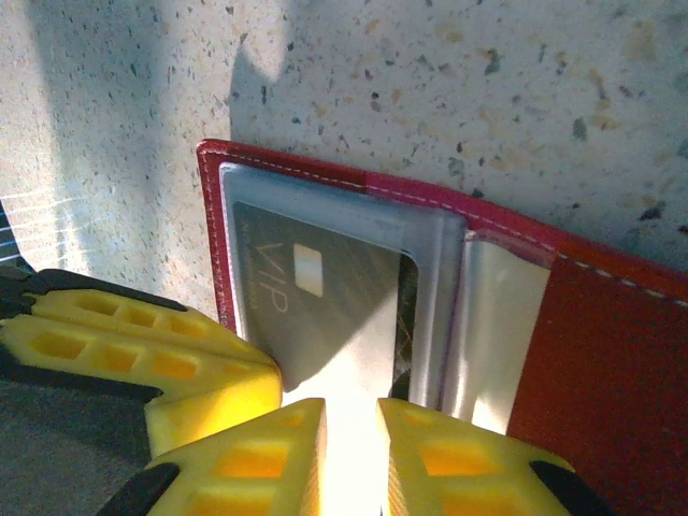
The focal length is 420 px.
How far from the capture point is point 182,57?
0.406ft

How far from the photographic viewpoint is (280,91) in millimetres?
100

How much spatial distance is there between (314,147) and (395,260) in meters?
0.039

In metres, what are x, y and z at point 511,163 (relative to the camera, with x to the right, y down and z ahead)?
(0.027, -0.016, 0.069)

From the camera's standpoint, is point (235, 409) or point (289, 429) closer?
point (289, 429)

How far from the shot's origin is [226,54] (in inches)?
4.31

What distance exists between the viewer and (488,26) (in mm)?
65

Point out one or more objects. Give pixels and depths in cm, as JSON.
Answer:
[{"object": "pale rectangular chip", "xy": [311, 269], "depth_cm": 9.3}]

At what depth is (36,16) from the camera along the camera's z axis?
7.62 inches

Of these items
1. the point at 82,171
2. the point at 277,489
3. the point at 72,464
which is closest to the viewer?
the point at 277,489

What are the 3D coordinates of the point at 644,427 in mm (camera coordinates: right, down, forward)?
(43, 24, 60)

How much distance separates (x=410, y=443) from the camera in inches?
2.71

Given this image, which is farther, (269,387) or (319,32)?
(269,387)

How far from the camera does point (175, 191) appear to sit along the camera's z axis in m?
0.155

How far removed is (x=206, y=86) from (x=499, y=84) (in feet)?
0.283

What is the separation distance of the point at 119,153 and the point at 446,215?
161 millimetres

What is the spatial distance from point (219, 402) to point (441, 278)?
5.6cm

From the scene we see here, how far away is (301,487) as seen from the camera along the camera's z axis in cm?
5.8
